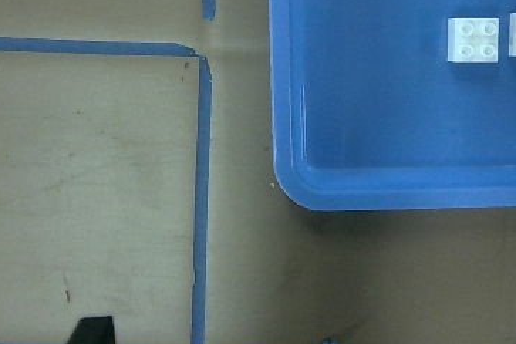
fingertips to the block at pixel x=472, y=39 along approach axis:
32.7 cm
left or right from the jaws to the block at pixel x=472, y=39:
Right
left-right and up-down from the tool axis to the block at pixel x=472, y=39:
13.5 cm right, then 5.7 cm up
